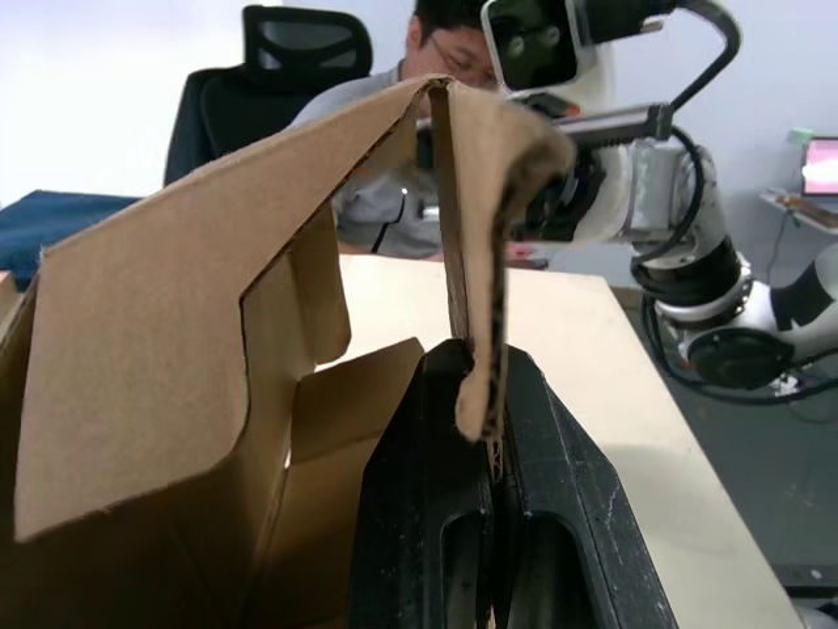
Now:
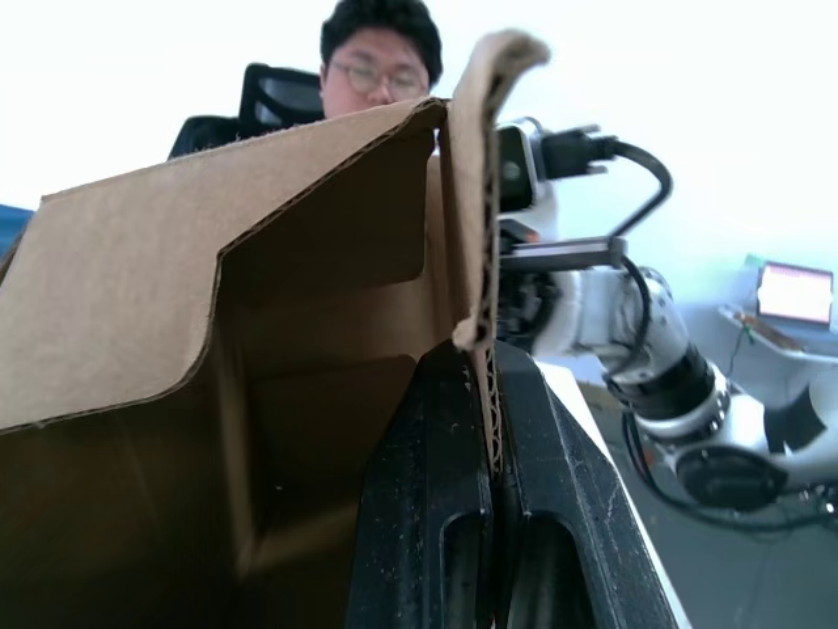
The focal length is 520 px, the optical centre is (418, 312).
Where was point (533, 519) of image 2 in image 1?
on the gripper
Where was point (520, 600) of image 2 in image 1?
on the gripper
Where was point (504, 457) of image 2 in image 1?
on the gripper
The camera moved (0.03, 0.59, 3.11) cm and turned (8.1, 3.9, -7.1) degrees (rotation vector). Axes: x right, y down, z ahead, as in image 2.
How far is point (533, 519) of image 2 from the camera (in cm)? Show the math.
In image 1: it moves with the camera, so can't triangulate
Depth by eye ≈ 5.7 cm
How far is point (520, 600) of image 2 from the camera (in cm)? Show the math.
In image 1: it moves with the camera, so can't triangulate
Depth by eye ≈ 6.2 cm
